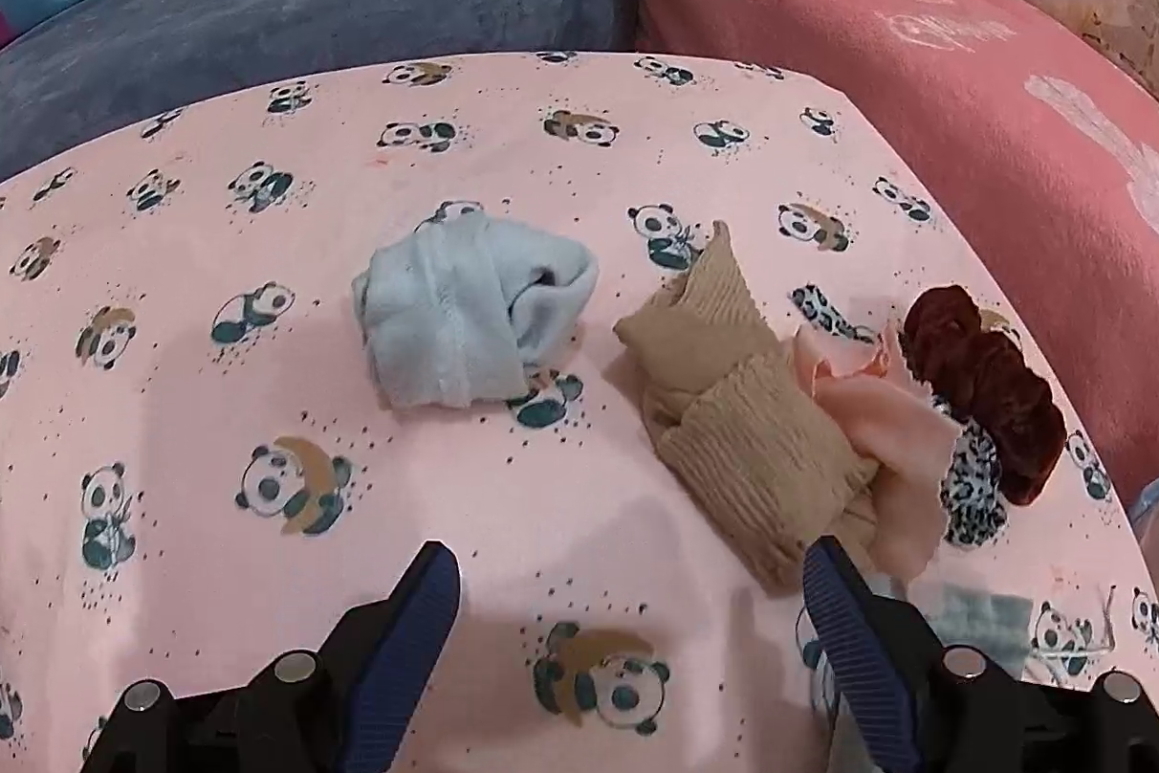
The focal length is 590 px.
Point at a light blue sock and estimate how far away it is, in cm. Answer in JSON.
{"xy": [469, 320], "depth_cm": 14.5}
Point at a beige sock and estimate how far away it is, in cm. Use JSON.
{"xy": [746, 418], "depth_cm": 15.9}
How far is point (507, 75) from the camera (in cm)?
27.1
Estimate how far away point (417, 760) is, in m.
0.117
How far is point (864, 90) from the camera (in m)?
0.364
